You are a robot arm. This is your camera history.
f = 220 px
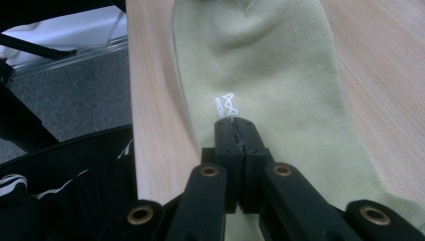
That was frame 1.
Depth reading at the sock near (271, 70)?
About 0.111 m
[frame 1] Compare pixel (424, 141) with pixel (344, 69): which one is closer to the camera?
Pixel (424, 141)
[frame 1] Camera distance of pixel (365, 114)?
About 0.119 m
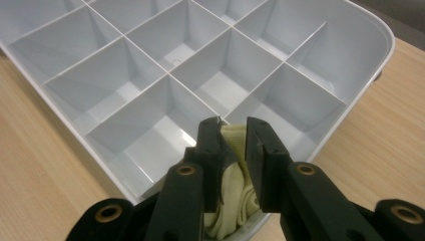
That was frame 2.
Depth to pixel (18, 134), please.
About 0.214 m
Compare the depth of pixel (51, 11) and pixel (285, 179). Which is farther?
Pixel (51, 11)
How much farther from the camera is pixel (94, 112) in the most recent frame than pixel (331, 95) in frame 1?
0.118 m
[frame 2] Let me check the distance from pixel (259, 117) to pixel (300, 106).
About 0.041 m
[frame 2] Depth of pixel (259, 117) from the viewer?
About 0.228 m
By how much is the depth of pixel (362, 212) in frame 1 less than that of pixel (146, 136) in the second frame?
0.164 m
